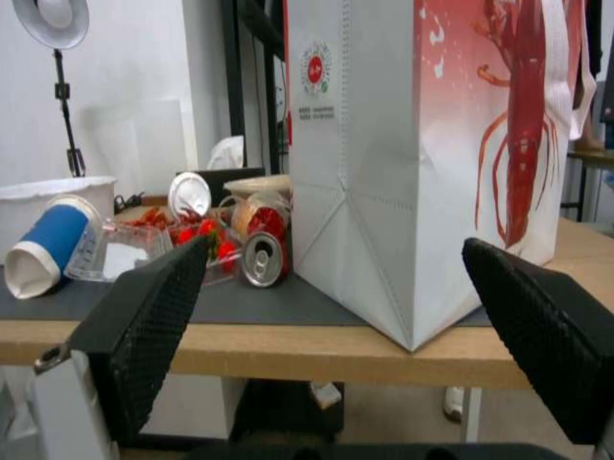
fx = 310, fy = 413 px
1. Find the difference in distance from the camera, the spot at column 249, row 388 versus the spot at column 492, row 165.
103.0 centimeters
2. Find the distance between the spot at column 317, row 244 and the camera.
35.0 centimeters
3. Guess how far the spot at column 451, row 217 is from the lens.
23.6 centimeters
4. farther from camera: the spot at column 133, row 205 than the spot at column 358, row 184?
yes
5. Not the pixel distance, the real one: how far is the spot at column 133, row 205 from the spot at column 317, row 244?
75.1 centimeters
6. From where this photo was taken, how far away is the bag near column 384, row 160?
24.9 centimeters
